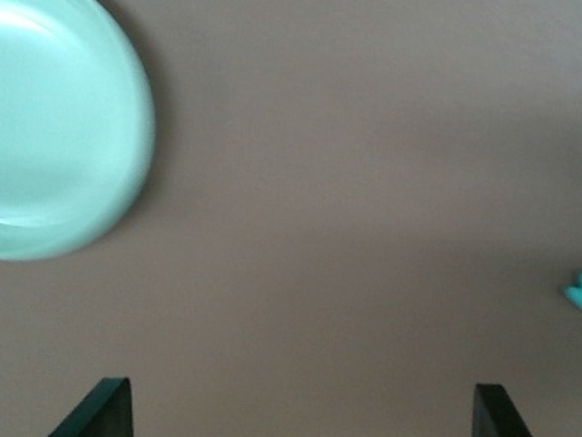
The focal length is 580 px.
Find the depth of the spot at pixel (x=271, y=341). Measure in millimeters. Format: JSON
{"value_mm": 457}
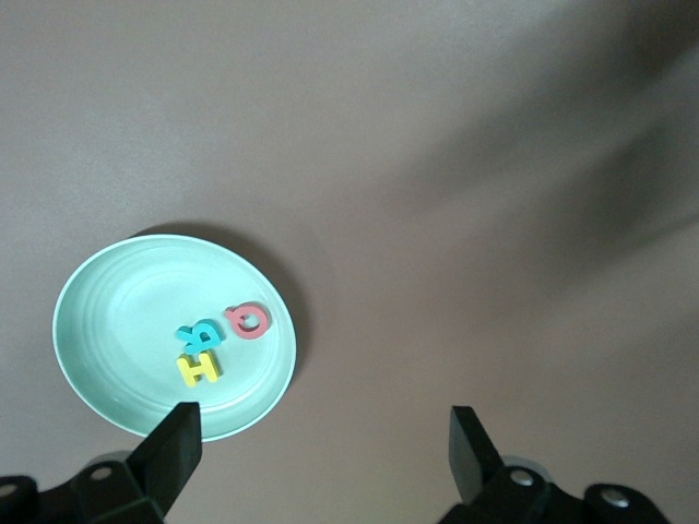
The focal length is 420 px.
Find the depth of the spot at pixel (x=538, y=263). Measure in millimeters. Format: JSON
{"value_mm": 385}
